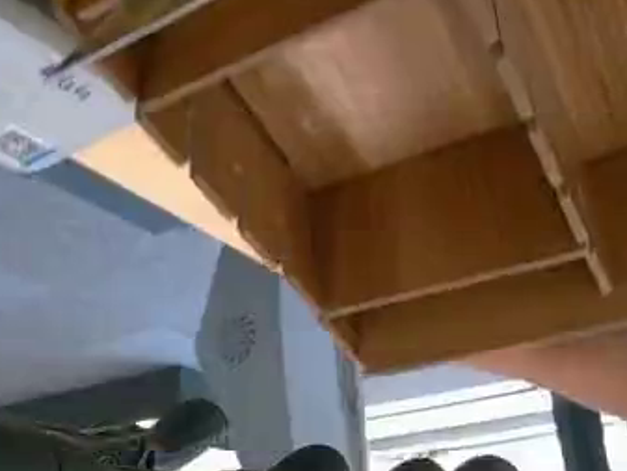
[request] In three-dimensional space, how far apart are the surface at (205,123) and the surface at (250,319)? (in cm) Digits only.
[reply] 124.6
[request] What depth would a depth sensor at the camera report for the surface at (250,319)? (in cm) Digits only.
[reply] 148.8
[request] Identify whichever of the surface at (69,108) and the surface at (205,123) lies farther from the camera.
[reply] surface at (69,108)
[request] The surface at (147,259) — depth? (in cm) Digits only.
[reply] 245.9
[request] In the actual world, the surface at (56,56) is how far from the surface at (147,259)? (in cm) Digits only.
[reply] 221.2
